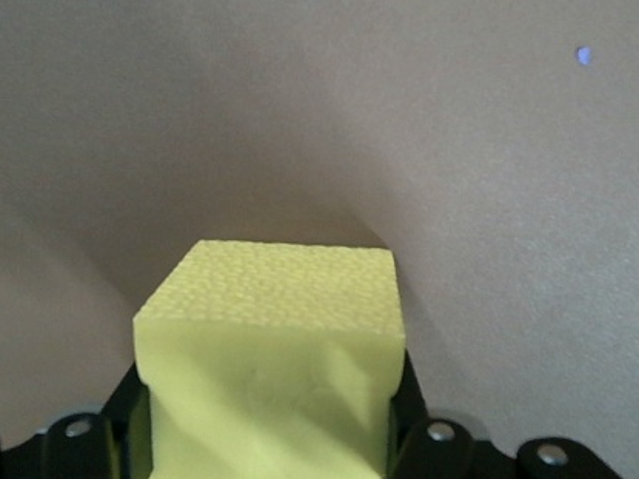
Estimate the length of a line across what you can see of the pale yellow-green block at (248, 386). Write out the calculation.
True span: about 5.3 cm
Endpoints: (150, 386), (396, 386)
Span in the image = 396 - 150 = 246 px
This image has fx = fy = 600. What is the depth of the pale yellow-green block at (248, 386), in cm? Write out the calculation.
Distance = focal length * true span / span in the image = 600 * 5.3 / 246 = 12.9 cm
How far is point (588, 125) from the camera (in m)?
0.17
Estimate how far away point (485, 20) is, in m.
0.17
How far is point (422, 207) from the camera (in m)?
0.18
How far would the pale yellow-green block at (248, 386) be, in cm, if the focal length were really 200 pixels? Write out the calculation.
Distance = focal length * true span / span in the image = 200 * 5.3 / 246 = 4.3 cm
